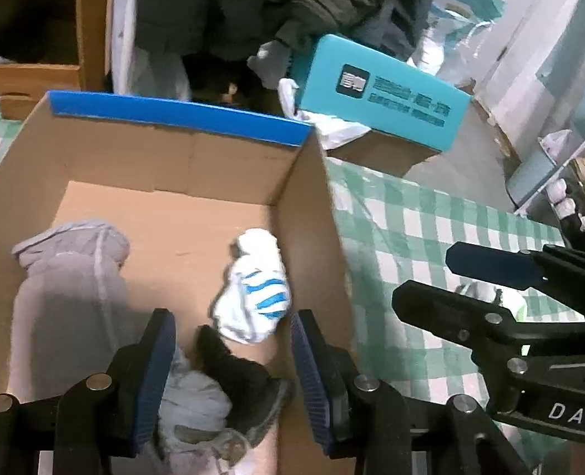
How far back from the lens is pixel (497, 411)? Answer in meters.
0.079 meters
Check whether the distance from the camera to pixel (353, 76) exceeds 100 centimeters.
no
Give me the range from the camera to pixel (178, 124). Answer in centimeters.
24.9 centimeters
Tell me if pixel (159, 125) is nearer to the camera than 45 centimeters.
yes
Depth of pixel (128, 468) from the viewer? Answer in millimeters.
161 millimeters
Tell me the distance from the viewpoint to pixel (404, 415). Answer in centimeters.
6.9 centimeters
